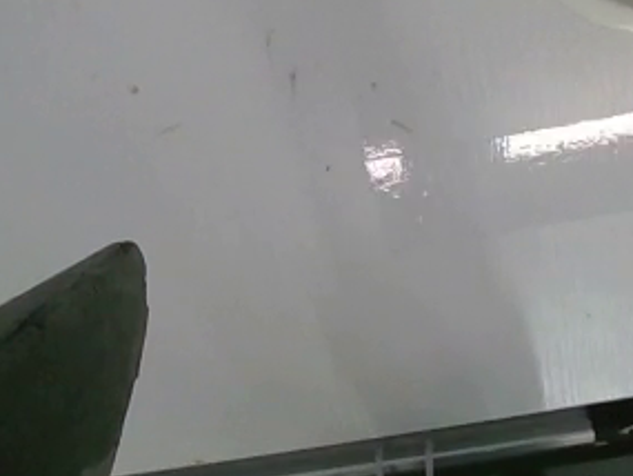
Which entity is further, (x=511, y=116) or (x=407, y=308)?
(x=407, y=308)

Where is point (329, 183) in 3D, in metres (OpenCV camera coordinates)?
(0.006, -0.024, 0.379)

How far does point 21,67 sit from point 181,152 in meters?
0.072

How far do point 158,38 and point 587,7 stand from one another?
0.581 ft

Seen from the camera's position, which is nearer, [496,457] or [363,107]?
[363,107]

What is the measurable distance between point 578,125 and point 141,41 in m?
0.183

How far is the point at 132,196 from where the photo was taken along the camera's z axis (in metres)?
0.393

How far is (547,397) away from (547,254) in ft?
0.287

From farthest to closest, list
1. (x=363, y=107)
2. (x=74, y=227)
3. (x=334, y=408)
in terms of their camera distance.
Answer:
(x=334, y=408)
(x=74, y=227)
(x=363, y=107)

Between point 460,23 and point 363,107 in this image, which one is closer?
point 460,23

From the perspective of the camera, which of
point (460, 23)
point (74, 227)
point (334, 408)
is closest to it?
point (460, 23)

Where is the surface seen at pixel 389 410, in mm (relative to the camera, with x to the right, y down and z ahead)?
(38, 87, 451)

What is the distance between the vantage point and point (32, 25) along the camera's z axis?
1.153 ft

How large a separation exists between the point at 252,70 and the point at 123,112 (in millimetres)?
59

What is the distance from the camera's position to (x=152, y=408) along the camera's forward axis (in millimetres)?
462

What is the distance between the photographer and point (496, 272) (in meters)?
0.398

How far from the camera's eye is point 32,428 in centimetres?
11.1

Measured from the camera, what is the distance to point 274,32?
0.343 metres

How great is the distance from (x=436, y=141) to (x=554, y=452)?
0.639 ft

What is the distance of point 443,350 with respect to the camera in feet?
1.398

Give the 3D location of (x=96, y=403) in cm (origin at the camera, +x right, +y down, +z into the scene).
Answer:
(-3.1, 2.3, 13.1)

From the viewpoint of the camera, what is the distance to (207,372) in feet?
1.464

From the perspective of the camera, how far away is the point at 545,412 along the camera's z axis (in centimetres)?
44.6
